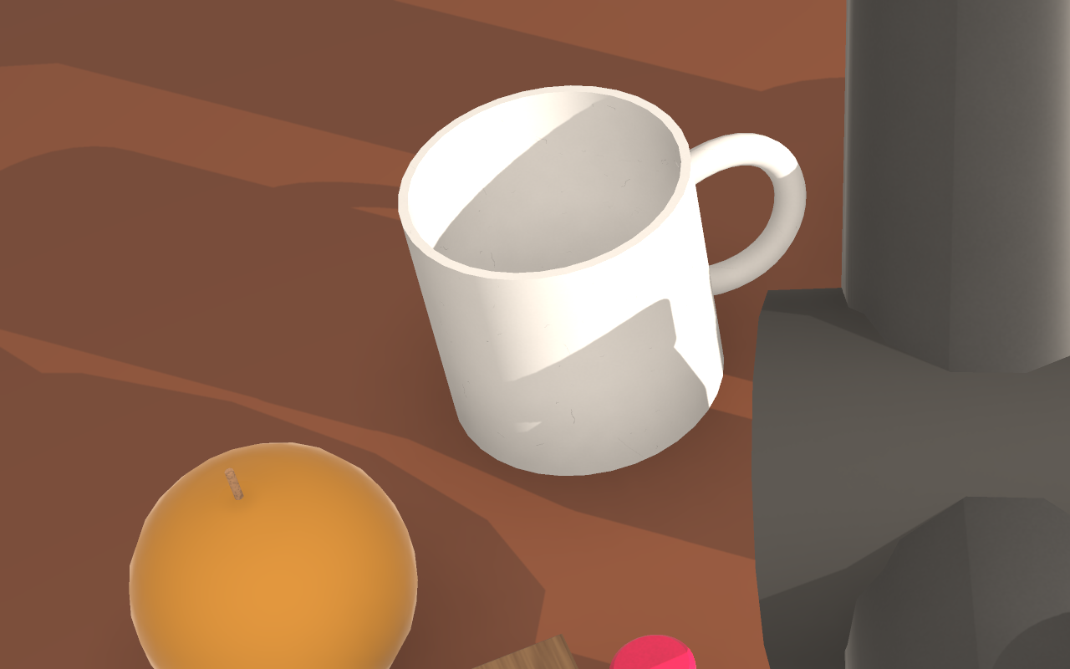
Of the spot at pixel (627, 232) and the spot at pixel (172, 634), the one farther from the camera is the spot at pixel (627, 232).
Along the camera's viewing axis, the spot at pixel (200, 642) is 58.5 centimetres out.
The camera sees the mug seen at (603, 320) at a depth of 63.8 centimetres.
Looking through the camera, the spot at pixel (507, 319) is about 63.7 centimetres away.
Checking the spot at pixel (490, 224) against the spot at pixel (971, 523), the farther from the camera turns out to be the spot at pixel (490, 224).
The spot at pixel (330, 624) lies at roughly 58.5 centimetres from the camera.
The distance separating the spot at pixel (507, 319) and the mug seen at (603, 320) is roughly 2.8 centimetres.
